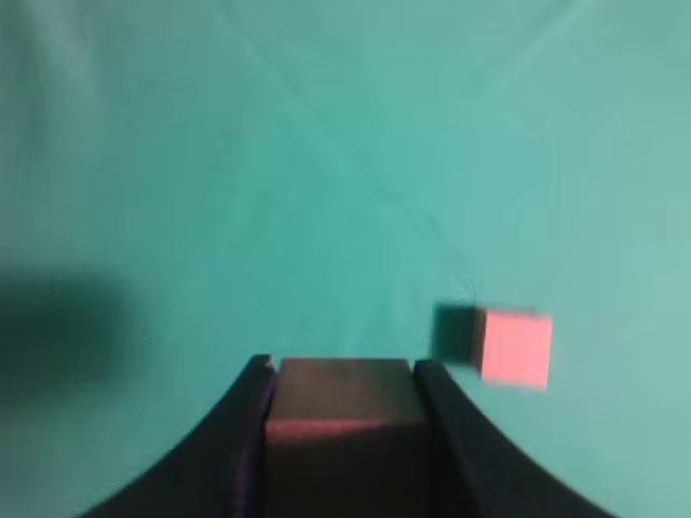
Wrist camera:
* **sensor-to-pixel x=225, y=321 distance:** 28.1 cm
* **camera depth of pixel x=114, y=474:** 28.2 cm
* **pixel x=170, y=210-the held cube @ x=342, y=425 closer to camera:** the held cube @ x=342, y=425
* **pixel x=221, y=151 depth value:** 28.3 cm
* **camera depth of pixel x=631, y=93:** 27.2 cm
* **camera range to pixel x=308, y=367:** 11.7 cm
* **Euclidean pixel x=170, y=210–pixel x=308, y=367:** 19.3 cm
* **viewer distance to pixel x=94, y=150:** 28.8 cm
